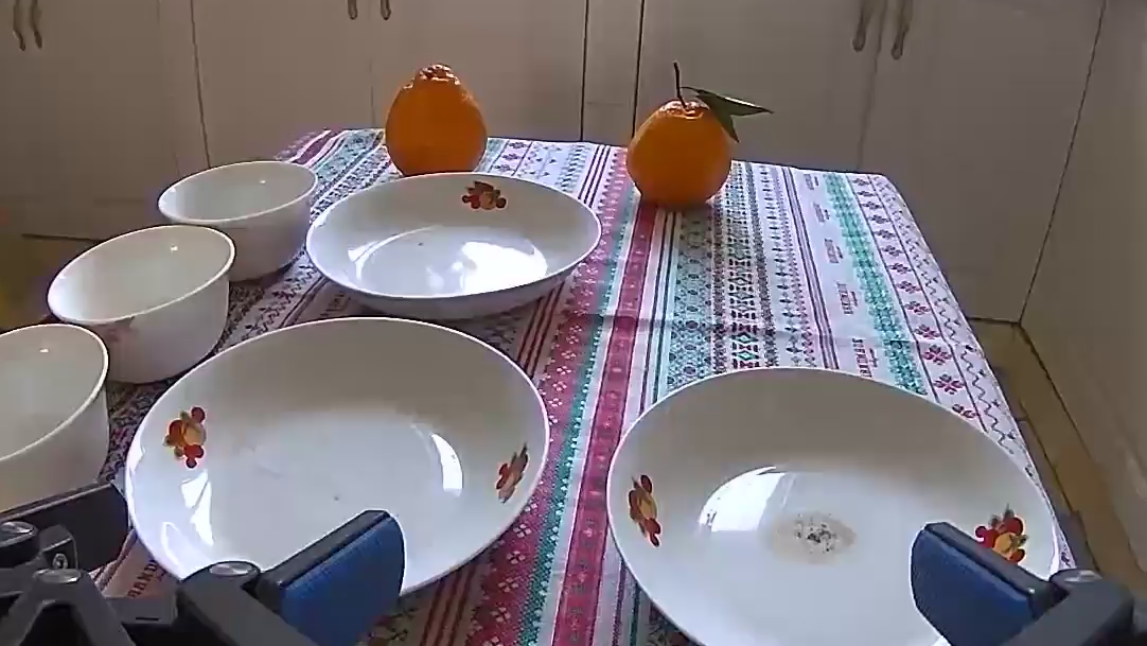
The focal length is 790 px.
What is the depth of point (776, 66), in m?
1.203
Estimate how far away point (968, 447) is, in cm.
33.8
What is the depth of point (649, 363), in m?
0.425
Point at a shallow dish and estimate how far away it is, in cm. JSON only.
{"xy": [430, 243], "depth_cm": 50.9}
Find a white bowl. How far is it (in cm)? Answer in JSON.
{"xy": [772, 502], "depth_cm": 33.0}
